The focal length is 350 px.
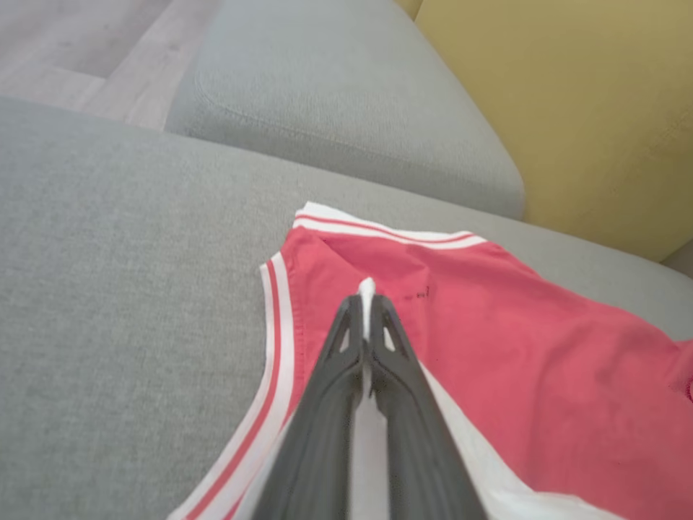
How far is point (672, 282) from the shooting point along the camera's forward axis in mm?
468

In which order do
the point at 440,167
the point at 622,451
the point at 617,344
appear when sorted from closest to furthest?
1. the point at 622,451
2. the point at 617,344
3. the point at 440,167

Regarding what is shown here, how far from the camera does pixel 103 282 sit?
18.4 cm

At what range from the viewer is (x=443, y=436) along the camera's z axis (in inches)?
2.41

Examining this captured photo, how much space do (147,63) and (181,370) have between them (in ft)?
4.10

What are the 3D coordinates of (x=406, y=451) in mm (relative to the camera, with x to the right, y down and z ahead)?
(11, 34, 60)

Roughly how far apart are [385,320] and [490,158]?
1.846ft

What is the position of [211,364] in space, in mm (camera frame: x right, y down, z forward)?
(-65, 51, 171)

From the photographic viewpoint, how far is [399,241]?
0.24 metres

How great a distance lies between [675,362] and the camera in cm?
27.4

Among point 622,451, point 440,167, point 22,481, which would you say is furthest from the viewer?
point 440,167

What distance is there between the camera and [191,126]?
0.44 m

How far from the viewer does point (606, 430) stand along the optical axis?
19.4 centimetres

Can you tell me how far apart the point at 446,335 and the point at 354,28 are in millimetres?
711

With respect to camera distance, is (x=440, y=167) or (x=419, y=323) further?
(x=440, y=167)

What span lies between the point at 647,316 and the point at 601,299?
65 millimetres

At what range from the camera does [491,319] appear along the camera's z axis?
23.7 cm

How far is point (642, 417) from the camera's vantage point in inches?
8.48

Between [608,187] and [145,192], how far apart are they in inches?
24.42

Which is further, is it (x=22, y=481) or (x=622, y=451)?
(x=622, y=451)

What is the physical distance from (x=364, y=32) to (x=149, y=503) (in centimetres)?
81.3

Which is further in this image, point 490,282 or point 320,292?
point 490,282

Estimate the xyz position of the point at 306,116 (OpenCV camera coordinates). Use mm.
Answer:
(-51, -183, 460)
